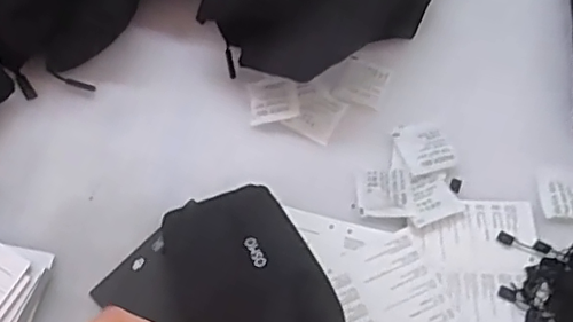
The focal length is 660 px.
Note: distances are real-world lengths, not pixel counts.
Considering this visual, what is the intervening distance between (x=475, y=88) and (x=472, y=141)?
0.154 ft

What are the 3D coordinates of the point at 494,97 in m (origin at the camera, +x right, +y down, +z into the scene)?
(0.160, -0.050, 0.529)

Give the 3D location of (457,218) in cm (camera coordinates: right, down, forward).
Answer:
(12.1, 4.0, 49.0)

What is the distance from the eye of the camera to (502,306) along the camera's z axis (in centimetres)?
46.2

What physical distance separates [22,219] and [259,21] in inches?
9.05

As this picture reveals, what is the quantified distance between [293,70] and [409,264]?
16.1 centimetres

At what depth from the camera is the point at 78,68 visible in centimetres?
51.9

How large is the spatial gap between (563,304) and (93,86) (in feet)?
1.232

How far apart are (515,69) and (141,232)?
0.321 meters

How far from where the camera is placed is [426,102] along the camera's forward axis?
52.4cm

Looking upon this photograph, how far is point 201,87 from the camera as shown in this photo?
0.516 m

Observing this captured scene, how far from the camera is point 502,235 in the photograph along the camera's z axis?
1.595ft

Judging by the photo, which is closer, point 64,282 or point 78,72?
point 64,282

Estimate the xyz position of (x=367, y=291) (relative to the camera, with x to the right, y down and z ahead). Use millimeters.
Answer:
(54, 88, 462)

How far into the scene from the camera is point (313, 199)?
48.8 cm

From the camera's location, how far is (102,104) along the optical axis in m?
0.511

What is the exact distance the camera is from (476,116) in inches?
20.54

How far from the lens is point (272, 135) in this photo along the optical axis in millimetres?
508

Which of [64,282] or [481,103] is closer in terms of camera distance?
[64,282]

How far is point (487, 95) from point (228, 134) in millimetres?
205

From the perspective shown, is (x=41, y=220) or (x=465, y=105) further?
(x=465, y=105)
